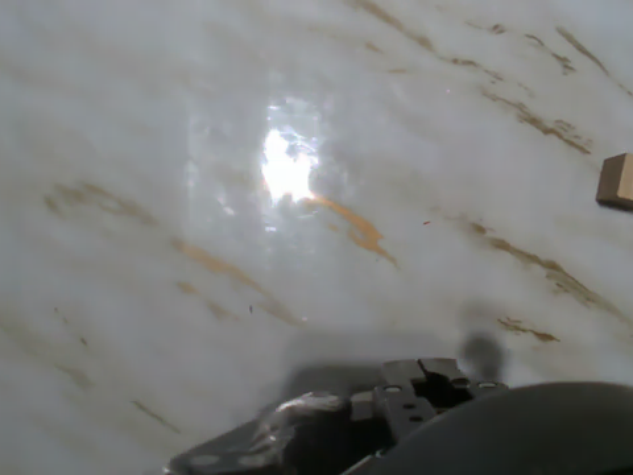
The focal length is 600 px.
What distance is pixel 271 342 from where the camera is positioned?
1.349ft

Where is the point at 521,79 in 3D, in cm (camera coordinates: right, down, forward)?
(14.6, -11.2, 42.6)

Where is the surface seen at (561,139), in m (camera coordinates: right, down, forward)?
(0.174, -0.070, 0.426)

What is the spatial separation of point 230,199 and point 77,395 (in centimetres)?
16.7

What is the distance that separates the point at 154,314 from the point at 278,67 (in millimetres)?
191

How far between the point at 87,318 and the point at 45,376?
4.8cm

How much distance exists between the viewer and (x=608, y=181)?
1.354ft

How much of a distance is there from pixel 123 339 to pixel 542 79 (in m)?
0.34

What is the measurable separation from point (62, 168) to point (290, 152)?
0.512ft

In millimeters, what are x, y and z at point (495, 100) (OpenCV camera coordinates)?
(127, -97, 425)

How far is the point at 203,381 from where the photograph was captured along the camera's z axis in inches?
16.07

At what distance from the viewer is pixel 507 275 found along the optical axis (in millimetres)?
421

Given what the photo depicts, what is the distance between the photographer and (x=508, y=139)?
0.42 meters

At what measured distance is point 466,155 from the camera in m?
0.42

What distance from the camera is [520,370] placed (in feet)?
1.37

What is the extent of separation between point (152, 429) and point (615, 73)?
409mm

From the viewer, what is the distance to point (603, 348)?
1.384ft

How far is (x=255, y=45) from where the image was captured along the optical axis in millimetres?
418
